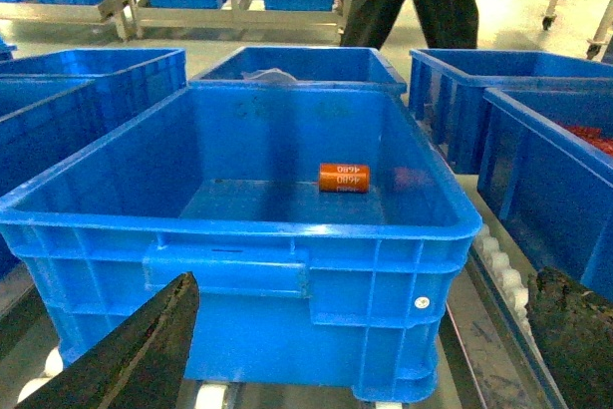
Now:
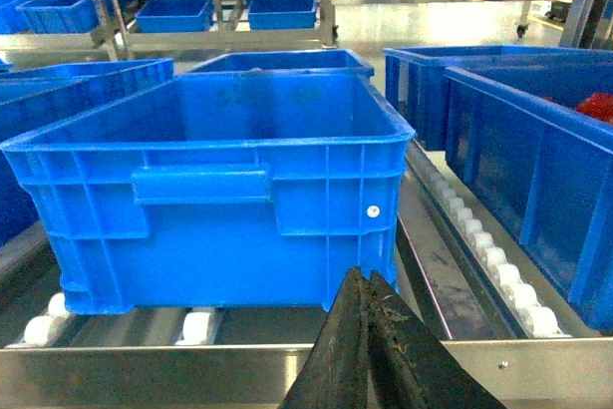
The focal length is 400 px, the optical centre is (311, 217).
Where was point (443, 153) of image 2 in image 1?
[475, 178]
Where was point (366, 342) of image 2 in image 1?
on the gripper
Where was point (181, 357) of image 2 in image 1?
out of view
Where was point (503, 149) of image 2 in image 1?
[553, 197]
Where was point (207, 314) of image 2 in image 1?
[222, 389]
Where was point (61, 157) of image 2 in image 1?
[60, 229]
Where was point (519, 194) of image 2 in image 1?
[570, 253]
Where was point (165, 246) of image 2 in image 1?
hidden
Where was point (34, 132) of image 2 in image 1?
[31, 183]
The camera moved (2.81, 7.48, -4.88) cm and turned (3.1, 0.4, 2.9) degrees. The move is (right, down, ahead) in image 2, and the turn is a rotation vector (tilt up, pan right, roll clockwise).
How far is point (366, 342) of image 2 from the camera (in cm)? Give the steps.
Match in image 1: it moves with the camera, so can't triangulate
Depth by eye ≈ 8.1 cm
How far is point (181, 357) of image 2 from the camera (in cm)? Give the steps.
Match in image 1: out of view, so can't triangulate
Depth by eye ≈ 31.3 cm
